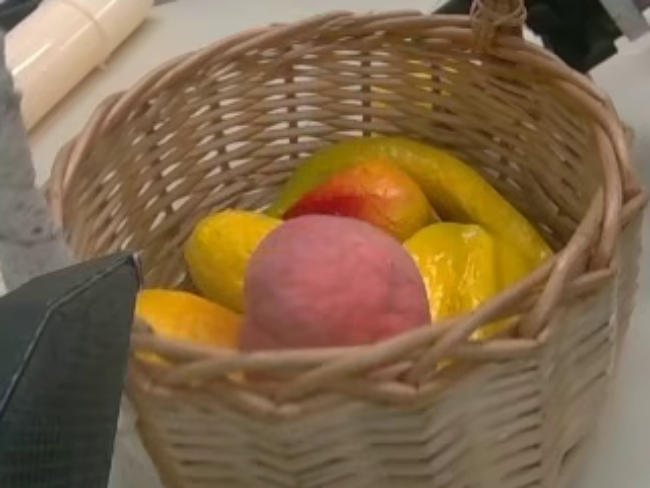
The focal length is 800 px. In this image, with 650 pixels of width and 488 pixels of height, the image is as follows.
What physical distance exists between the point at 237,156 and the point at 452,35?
0.106m

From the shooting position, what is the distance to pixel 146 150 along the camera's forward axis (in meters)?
0.315

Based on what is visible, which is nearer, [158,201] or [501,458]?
[501,458]

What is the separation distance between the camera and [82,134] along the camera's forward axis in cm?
27.9

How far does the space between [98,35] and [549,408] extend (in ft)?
1.431

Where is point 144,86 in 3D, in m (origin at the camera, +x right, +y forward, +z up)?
(-0.070, 0.309, 0.062)

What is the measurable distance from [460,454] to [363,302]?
0.049 meters

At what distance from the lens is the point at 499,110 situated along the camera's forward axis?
328 millimetres

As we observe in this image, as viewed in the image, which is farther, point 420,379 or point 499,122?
point 499,122

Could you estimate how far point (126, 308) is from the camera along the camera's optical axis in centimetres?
9.8

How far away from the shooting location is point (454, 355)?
0.193 metres

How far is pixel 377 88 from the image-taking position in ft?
1.182

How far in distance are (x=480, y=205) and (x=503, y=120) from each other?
0.126 feet

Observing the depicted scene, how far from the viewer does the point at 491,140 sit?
0.339 metres

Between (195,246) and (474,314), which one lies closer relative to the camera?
(474,314)

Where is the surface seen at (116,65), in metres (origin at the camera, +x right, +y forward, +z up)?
(-0.149, 0.569, 0.128)

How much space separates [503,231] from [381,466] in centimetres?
12.3

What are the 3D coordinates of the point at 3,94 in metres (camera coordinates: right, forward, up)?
(-0.070, 0.173, 0.033)

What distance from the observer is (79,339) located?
0.081m

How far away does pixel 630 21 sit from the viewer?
34.8 cm

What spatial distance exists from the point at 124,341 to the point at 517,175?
25.8cm
